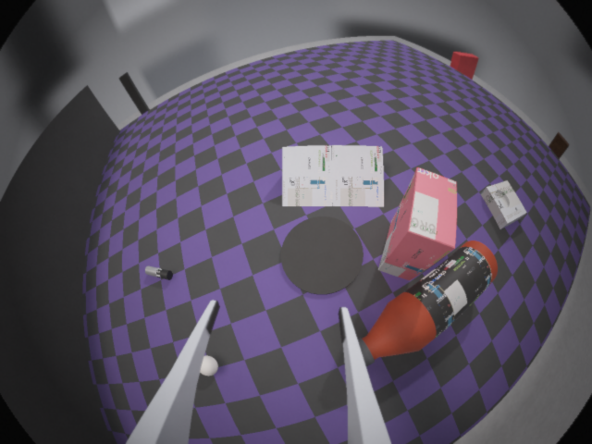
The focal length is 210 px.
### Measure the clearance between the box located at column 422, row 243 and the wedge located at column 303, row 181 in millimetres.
24 mm.

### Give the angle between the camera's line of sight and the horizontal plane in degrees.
61°.

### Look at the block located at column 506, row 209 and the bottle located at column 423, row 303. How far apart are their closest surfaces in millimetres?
115 mm.

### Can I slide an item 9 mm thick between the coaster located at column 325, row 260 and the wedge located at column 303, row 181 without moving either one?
Yes.

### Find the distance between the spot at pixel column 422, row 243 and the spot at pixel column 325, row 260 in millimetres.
124 mm.

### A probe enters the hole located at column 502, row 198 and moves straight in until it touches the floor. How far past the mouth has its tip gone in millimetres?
6 mm.

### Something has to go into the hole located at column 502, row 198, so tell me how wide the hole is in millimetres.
35 mm.

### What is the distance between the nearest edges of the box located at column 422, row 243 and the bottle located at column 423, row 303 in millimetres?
6 mm.

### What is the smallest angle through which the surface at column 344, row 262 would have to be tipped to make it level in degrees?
0°.

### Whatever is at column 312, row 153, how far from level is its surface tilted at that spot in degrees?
33°.

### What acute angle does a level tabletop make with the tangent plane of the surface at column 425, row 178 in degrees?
0°.

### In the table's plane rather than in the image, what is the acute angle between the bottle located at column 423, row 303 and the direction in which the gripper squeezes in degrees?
27°.

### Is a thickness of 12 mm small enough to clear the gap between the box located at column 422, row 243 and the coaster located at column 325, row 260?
Yes.

